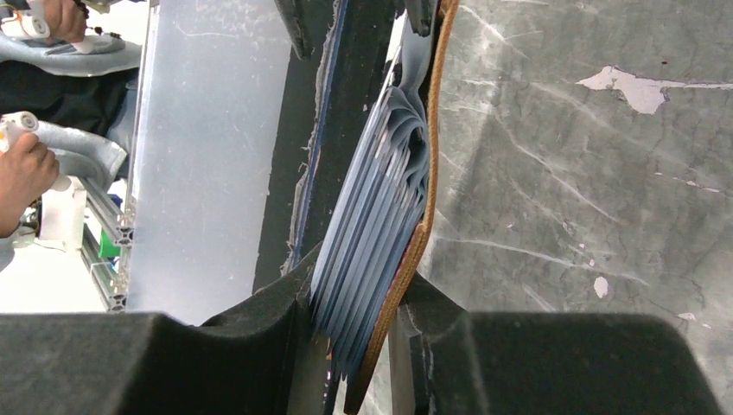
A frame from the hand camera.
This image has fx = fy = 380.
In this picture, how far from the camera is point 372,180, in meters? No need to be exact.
Roughly 0.08 meters.

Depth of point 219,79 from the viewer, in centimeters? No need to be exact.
Roughly 40 centimeters.

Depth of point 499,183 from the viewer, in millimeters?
Roughly 189 millimeters.

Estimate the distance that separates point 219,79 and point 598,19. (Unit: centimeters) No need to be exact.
Roughly 36 centimeters.

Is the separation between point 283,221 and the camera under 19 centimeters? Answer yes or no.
No.

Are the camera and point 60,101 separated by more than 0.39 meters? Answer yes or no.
Yes.

